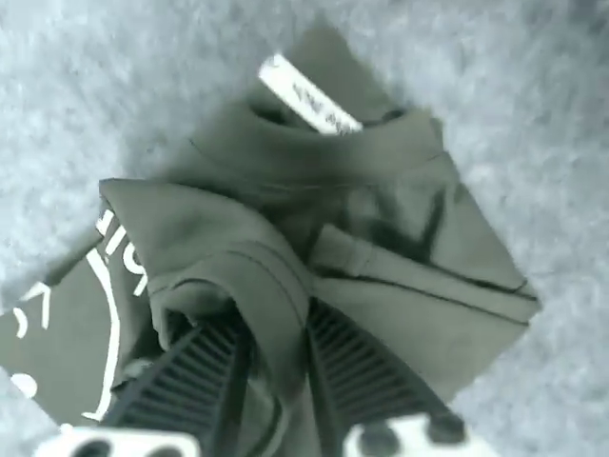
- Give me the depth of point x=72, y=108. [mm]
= 167
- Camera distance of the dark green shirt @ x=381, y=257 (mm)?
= 146
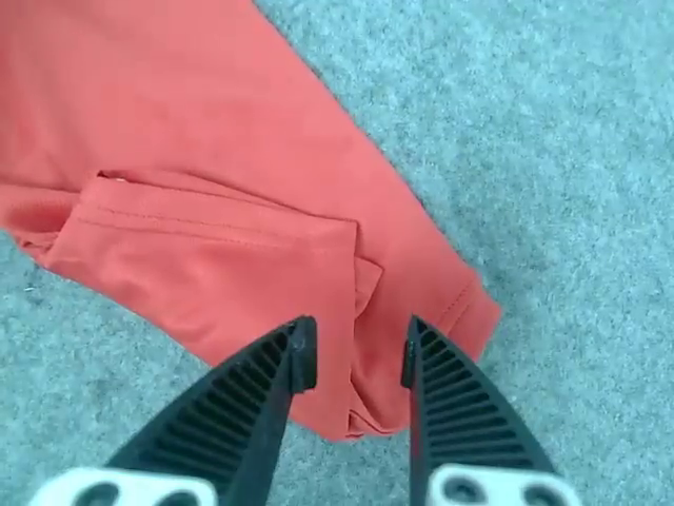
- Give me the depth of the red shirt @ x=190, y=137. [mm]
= 203
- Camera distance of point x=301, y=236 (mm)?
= 204
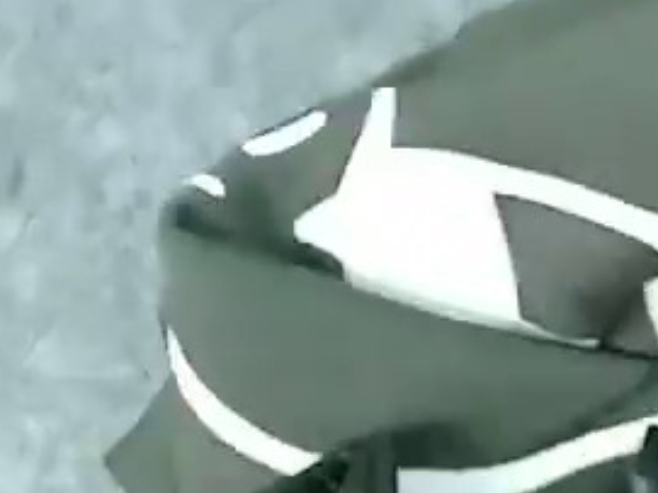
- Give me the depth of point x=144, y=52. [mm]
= 210
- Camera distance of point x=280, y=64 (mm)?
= 205
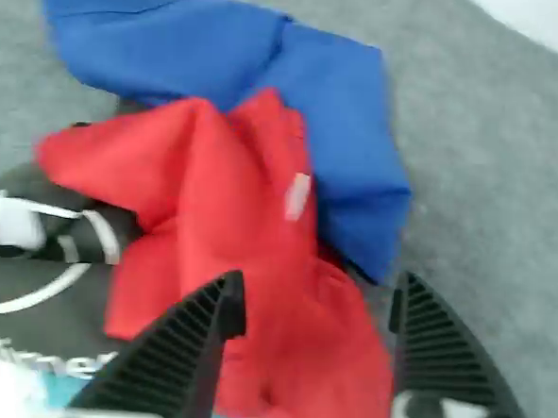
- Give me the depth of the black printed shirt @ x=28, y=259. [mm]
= 179
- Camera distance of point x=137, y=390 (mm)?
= 84
